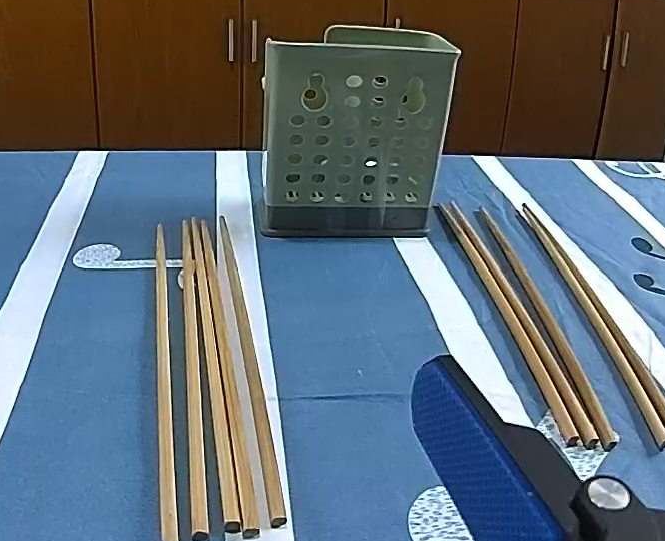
How far into the scene is the spot at (x=470, y=144), counting from the camera? Tell me briefly. Estimated at 1792 millimetres.
i need the depth for the spot at (x=354, y=153)
Tell me briefly. Looks like 429 millimetres.
The spot at (x=79, y=465) is how far from the camera? Tell me briefly. About 252 millimetres.
Please report the distance between the lens and the spot at (x=417, y=469). Tell me briefly. About 281 millimetres from the camera.
